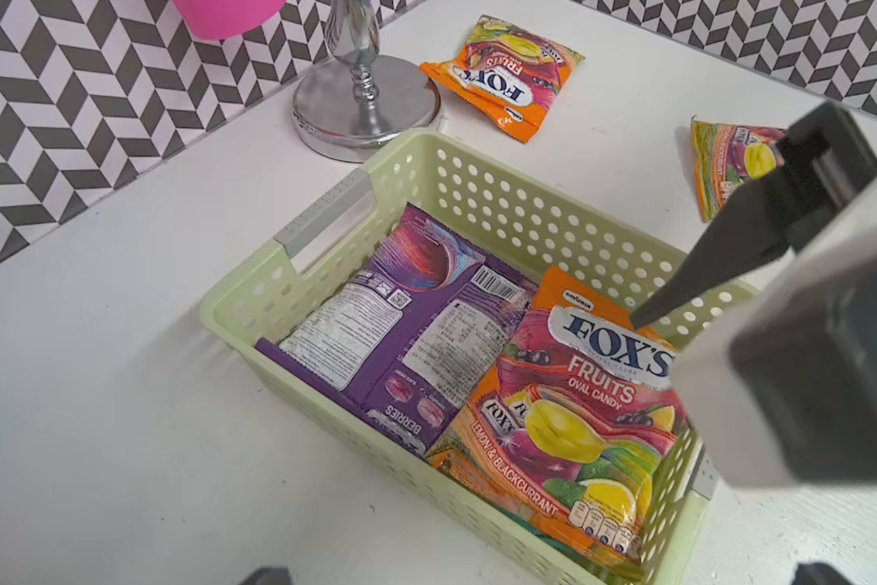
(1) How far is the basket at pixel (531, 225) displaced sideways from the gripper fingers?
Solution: 0.019 m right
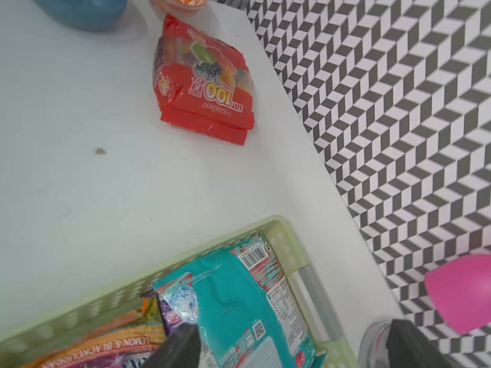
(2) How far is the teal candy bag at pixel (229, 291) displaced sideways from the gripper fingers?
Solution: 0.053 m left
